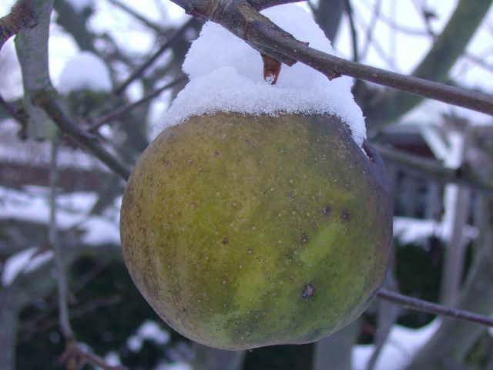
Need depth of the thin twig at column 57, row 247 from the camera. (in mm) 305 millimeters
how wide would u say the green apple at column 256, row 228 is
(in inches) 2.9 inches
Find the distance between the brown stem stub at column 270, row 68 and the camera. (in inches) 7.3 inches
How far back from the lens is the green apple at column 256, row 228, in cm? 16.9 centimeters
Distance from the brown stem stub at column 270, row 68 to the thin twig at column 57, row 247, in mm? 169 millimeters
